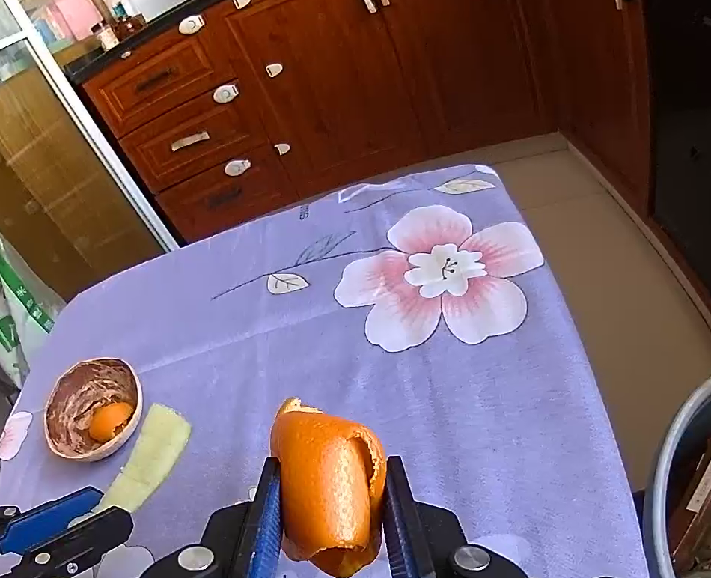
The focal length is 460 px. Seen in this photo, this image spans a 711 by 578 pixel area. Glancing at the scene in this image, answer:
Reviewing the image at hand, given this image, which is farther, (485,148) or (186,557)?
(485,148)

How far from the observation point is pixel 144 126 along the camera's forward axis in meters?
1.181

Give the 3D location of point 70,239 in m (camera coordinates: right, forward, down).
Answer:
(-0.715, 1.004, -0.149)

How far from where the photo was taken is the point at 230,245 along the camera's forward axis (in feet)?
1.626

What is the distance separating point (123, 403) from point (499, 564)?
349 mm

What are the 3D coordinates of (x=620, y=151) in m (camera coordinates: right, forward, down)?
(0.600, 0.893, -0.333)

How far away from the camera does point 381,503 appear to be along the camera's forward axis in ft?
0.332

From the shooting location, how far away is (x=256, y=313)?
0.391m

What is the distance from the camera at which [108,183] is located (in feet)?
3.937

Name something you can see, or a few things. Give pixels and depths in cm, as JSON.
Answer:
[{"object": "curled orange peel", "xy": [329, 490], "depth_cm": 9.7}]

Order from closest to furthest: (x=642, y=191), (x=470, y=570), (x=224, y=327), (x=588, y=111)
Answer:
(x=470, y=570) < (x=224, y=327) < (x=642, y=191) < (x=588, y=111)

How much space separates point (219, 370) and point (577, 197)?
1.086 meters

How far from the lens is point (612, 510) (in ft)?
0.611

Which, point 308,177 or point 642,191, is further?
point 308,177

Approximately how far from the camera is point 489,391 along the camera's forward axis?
264 millimetres

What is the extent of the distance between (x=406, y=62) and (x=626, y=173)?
0.619m

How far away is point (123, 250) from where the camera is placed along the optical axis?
1215 mm

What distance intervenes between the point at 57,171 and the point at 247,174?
0.555m
